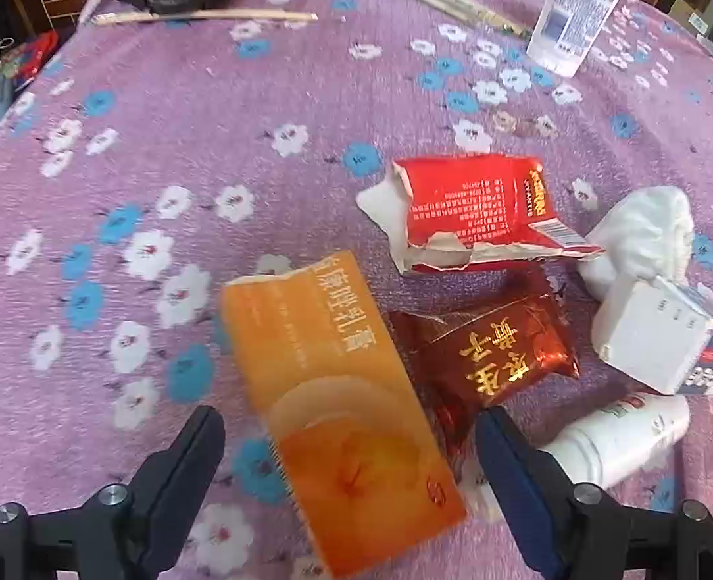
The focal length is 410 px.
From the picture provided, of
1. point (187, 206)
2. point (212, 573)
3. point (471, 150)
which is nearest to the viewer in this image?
point (212, 573)

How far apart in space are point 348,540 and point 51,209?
8.19 inches

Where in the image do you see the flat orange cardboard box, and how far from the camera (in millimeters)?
(344, 403), 119 millimeters

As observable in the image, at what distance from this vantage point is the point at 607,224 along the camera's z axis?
0.156 metres

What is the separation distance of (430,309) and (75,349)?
5.92 inches

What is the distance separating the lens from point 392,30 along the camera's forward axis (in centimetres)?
25.1

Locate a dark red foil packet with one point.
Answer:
[492,360]

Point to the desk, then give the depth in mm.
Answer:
[156, 143], 189 mm

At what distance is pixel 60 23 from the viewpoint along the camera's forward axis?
64.0 centimetres

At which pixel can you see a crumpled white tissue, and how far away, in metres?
(646, 232), 0.140 metres

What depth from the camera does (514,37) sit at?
268 millimetres

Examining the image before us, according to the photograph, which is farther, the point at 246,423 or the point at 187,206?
the point at 187,206

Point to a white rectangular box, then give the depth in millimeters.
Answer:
[676,337], 110 millimeters

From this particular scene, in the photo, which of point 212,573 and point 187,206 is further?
point 187,206

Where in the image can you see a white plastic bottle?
(614, 439)

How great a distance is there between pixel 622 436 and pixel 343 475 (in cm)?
10.0

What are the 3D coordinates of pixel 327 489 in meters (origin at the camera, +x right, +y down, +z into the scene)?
(-0.008, 0.058, 0.107)

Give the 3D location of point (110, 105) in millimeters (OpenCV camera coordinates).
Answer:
(-154, -118, 201)

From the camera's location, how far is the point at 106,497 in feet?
0.212

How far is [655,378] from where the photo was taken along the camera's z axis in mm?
118

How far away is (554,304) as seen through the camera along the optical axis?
14.0 centimetres

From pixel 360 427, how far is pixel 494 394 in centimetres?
4.4

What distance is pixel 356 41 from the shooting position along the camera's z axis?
240 mm
